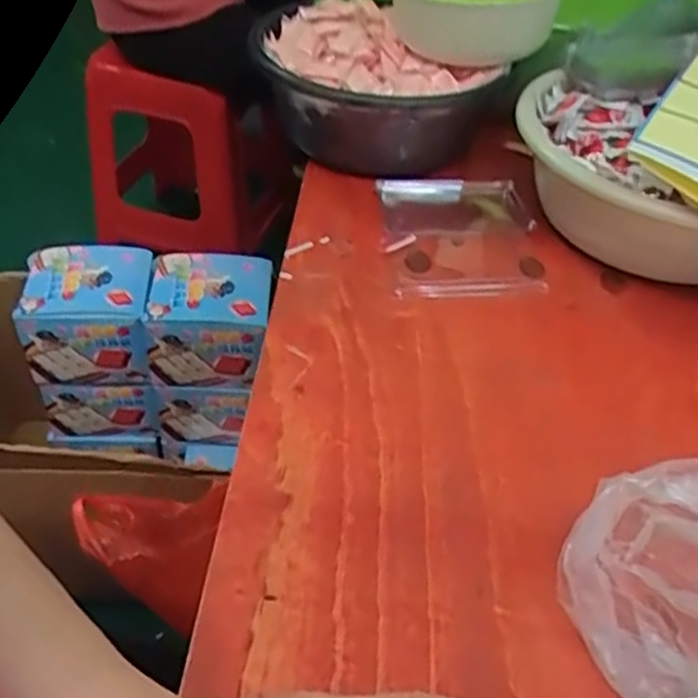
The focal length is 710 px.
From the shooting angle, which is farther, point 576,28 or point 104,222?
point 104,222

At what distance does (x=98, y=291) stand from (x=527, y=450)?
67.1 cm

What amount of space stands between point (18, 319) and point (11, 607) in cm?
68.5

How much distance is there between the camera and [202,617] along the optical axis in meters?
0.389

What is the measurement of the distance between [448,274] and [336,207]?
0.136m

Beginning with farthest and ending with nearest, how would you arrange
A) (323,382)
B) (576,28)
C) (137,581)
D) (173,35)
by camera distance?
(173,35), (576,28), (137,581), (323,382)

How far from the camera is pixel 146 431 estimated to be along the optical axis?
3.581 feet

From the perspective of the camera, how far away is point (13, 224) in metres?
1.572

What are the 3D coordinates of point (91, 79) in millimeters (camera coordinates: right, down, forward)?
(-511, -534, 1400)

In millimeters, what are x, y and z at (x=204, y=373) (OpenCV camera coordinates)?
(-203, 34, 999)

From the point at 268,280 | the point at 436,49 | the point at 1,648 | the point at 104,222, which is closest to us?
the point at 1,648

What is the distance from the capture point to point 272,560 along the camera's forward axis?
414mm

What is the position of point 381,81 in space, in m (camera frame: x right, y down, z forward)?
(0.031, -0.259, 0.686)

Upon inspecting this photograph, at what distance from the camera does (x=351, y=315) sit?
22.12 inches

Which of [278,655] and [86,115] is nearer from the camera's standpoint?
[278,655]

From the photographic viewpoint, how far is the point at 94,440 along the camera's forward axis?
1.097 meters

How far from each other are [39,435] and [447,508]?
0.840 metres

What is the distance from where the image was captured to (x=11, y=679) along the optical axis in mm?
315

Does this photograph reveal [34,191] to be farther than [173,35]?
Yes

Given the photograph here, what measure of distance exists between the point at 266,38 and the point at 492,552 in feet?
1.786

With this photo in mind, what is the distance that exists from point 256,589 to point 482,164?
469 mm

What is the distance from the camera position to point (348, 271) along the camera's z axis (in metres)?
0.600

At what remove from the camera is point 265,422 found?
0.483 m
